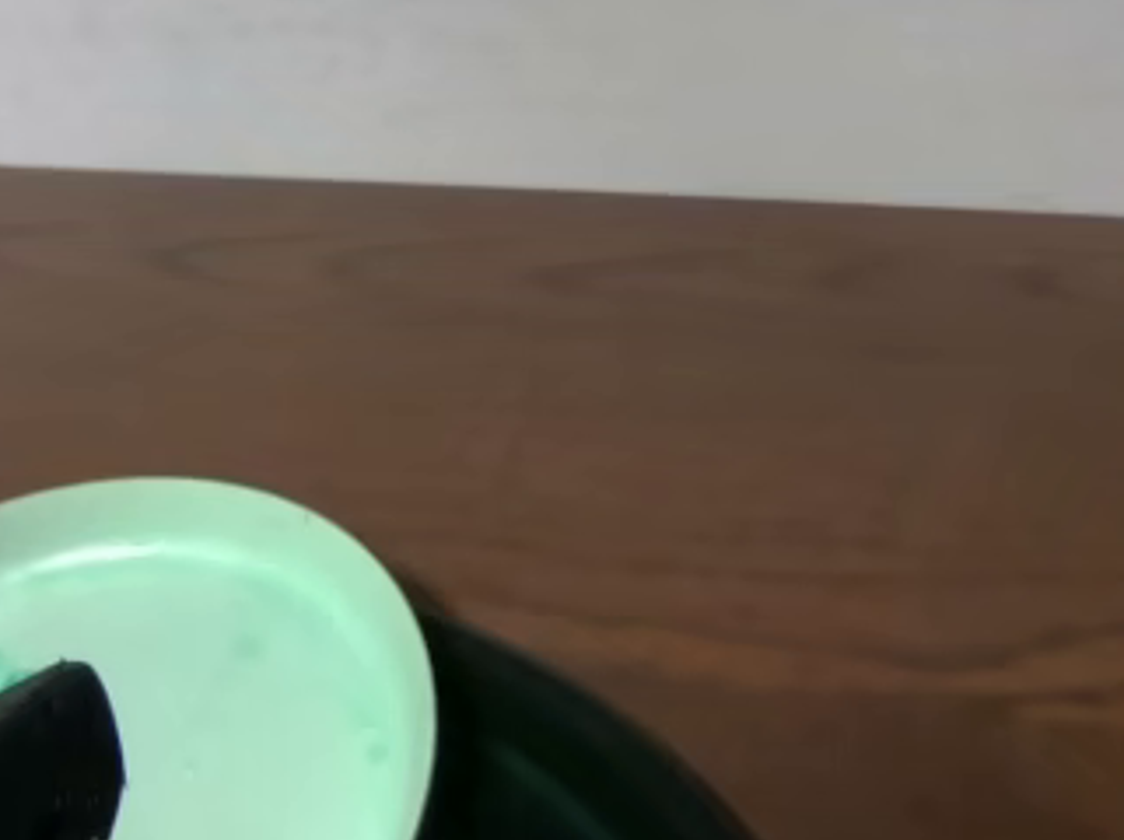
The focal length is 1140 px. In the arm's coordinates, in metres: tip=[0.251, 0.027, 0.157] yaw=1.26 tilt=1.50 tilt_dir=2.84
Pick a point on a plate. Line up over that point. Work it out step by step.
Plate: pixel (183, 582)
Spot straight below the gripper: below the image
Offset right in the image ≈ -0.140 m
Offset up in the image ≈ 0.178 m
Image right, in the arm's axes = (cos(yaw), sin(yaw)) = (cos(1.26), sin(1.26)) = (0.306, 0.952)
Image up, in the arm's axes = (-sin(yaw), cos(yaw)) = (-0.952, 0.306)
Move = offset right × image right + offset up × image up = -0.140 × (0.306, 0.952) + 0.178 × (-0.952, 0.306) = (-0.212, -0.079) m
Goal = tip + move = (0.251, 0.027) + (-0.212, -0.079) = (0.039, -0.052) m
Length of the move = √((-0.212)² + (-0.079)²) = 0.226 m
Lined up to begin with (within 0.02 m)? 0.226 ≥ 0.02, so no
